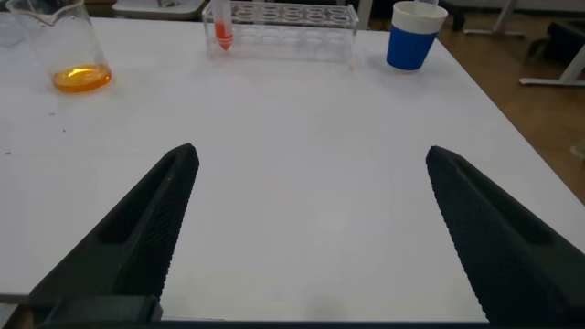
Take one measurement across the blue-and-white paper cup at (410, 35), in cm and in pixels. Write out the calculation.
Physical size ≈ 6.5 cm
Opposite edges: (390, 33), (434, 38)
Apparent size = √((434 − 390)² + (38 − 33)²) = 44 px
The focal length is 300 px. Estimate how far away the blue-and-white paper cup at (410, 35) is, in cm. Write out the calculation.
Distance = focal length × physical size ÷ apparent size = 300 × 6.5 ÷ 44 = 44.3 cm
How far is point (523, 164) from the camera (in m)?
0.34
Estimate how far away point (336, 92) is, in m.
0.44
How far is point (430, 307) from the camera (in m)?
0.22
